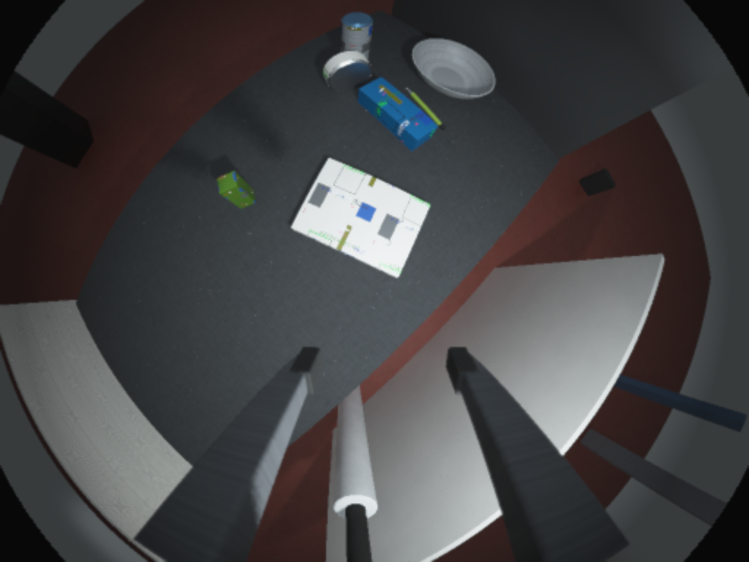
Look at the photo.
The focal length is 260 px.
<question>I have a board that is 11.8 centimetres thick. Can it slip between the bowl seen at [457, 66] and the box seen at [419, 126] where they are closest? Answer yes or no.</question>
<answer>no</answer>
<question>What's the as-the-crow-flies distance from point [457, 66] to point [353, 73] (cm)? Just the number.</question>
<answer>25.8</answer>
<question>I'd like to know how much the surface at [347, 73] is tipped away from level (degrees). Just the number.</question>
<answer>90</answer>
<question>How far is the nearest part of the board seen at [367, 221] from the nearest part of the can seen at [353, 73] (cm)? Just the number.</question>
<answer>15.1</answer>
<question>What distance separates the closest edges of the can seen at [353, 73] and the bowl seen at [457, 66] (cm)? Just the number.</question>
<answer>8.5</answer>
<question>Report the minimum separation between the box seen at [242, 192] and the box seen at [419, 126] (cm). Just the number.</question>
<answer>24.9</answer>
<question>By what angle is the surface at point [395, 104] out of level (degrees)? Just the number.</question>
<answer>0</answer>
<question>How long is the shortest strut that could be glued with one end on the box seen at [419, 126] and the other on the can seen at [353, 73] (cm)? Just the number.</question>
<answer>1.8</answer>
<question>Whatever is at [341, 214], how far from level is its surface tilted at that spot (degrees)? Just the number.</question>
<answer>0</answer>
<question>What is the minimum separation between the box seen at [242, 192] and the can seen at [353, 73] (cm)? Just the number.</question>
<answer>22.9</answer>
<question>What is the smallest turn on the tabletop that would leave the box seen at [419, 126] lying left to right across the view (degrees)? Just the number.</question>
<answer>48</answer>
